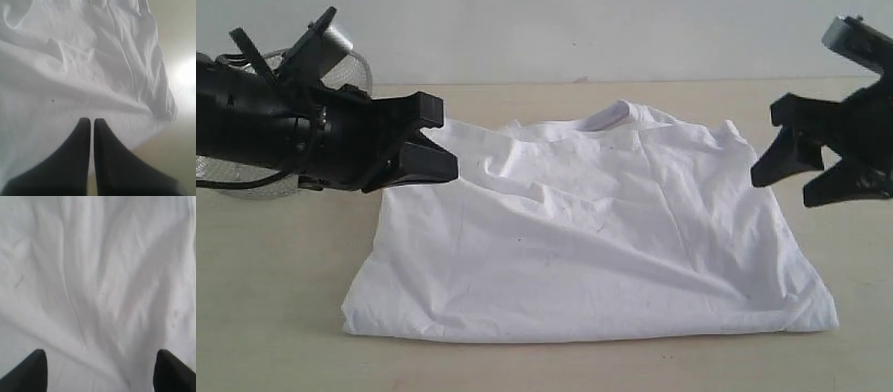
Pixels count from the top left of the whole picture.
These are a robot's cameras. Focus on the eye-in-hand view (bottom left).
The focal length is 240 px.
gripper-frame vertical shift to the fabric at (107, 283) = 11 millimeters up
the fabric at (107, 283) approach depth from the gripper tips = 113 millimeters
left/right shift for the fabric at (107, 283) = 7 millimeters to the right
